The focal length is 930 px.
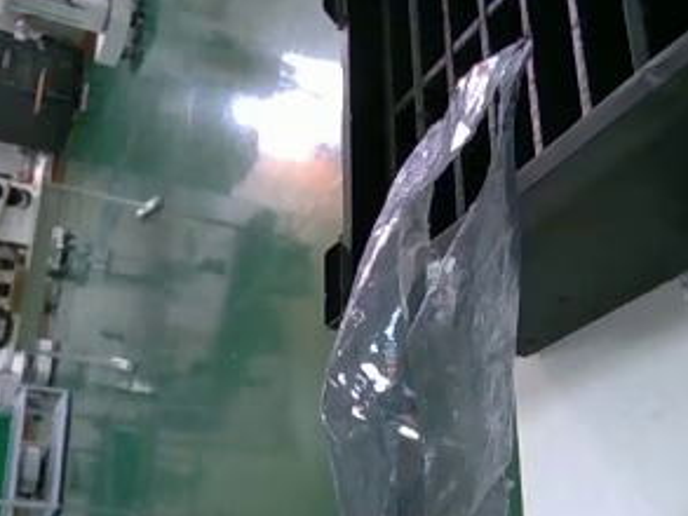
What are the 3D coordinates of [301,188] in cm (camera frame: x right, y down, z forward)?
(-15.9, -25.6, 354.3)

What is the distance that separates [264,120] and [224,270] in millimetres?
689

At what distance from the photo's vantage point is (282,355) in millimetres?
3399

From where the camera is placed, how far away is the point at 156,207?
5544 mm

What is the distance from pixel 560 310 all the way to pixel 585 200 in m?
0.150

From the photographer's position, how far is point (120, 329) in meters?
5.821

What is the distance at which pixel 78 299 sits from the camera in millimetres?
7267

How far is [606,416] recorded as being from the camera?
1.940 ft

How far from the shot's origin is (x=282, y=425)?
10.738ft

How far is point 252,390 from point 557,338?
3033 mm

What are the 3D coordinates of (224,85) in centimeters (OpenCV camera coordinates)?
(-60.2, -85.9, 474.9)

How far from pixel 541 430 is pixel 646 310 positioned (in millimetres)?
124

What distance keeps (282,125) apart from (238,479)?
145.4 cm

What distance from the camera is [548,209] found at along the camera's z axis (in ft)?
1.577

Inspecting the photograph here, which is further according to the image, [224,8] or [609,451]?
[224,8]

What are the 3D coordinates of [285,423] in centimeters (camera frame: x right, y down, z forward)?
(-20.8, 59.3, 325.6)

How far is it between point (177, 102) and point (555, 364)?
5132 mm

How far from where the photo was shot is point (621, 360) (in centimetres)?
59.1

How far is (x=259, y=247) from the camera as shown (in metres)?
3.823
